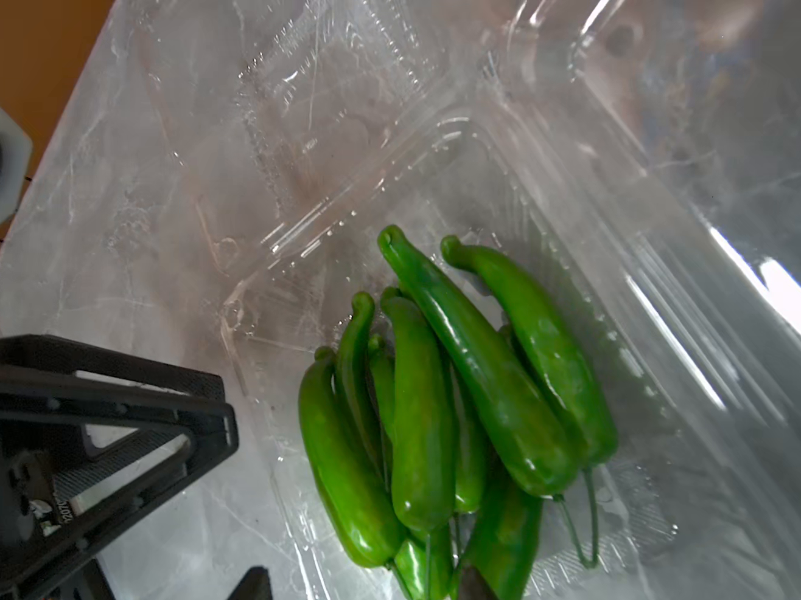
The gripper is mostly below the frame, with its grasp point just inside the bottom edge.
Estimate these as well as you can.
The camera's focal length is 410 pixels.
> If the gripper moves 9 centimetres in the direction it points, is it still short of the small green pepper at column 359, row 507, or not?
no
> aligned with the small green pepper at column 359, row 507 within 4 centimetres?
yes
